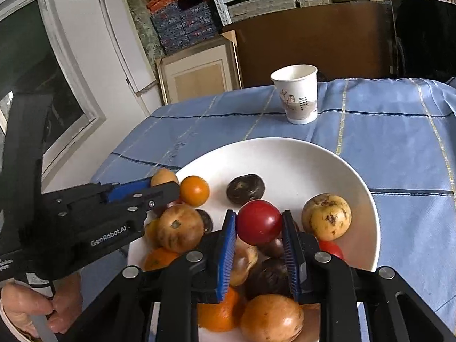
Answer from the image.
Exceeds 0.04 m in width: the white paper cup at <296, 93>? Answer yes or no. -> yes
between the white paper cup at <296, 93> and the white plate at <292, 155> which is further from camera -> the white paper cup
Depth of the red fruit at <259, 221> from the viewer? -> ~11.5 cm
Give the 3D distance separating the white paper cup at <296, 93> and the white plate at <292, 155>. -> ~10.7 cm
